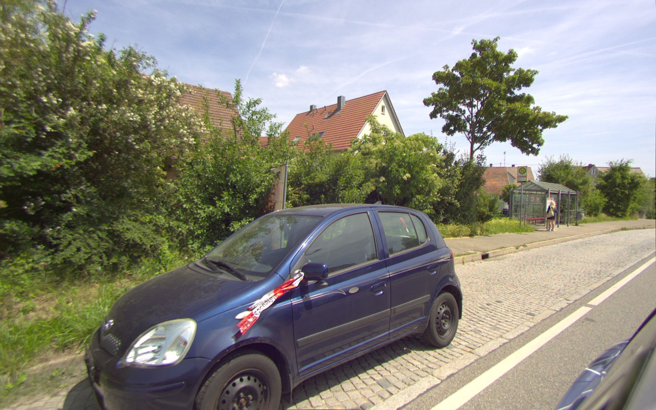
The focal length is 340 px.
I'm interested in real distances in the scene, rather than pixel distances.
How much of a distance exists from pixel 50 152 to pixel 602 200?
1482 inches

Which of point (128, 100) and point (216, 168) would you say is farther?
point (216, 168)

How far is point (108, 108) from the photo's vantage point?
4632mm

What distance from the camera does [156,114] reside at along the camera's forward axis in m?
5.02

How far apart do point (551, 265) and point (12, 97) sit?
10905 mm

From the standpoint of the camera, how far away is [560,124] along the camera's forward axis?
13533 millimetres

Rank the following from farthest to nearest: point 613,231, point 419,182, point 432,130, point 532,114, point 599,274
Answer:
point 613,231, point 432,130, point 532,114, point 419,182, point 599,274

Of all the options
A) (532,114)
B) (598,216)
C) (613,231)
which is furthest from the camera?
(598,216)

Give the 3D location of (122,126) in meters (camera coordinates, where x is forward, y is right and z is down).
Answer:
(4.36, -2.59, -0.92)

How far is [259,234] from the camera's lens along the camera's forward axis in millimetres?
3124

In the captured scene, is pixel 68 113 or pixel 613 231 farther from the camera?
pixel 613 231

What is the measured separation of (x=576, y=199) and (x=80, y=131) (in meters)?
29.2

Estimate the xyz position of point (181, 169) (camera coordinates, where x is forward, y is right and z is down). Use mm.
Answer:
(6044, -2531, -545)

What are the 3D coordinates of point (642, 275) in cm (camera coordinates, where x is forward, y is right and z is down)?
(741, 697, 156)

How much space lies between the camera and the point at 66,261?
171 inches

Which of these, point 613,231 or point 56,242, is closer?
point 56,242

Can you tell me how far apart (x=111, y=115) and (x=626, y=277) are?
987 cm

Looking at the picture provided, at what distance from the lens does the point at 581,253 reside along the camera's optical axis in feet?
35.0

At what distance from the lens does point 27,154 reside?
3.77m

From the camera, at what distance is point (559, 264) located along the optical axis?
865cm

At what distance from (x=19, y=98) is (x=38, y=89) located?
0.32 metres

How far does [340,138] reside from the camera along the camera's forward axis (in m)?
31.9

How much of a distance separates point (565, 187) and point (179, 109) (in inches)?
1082
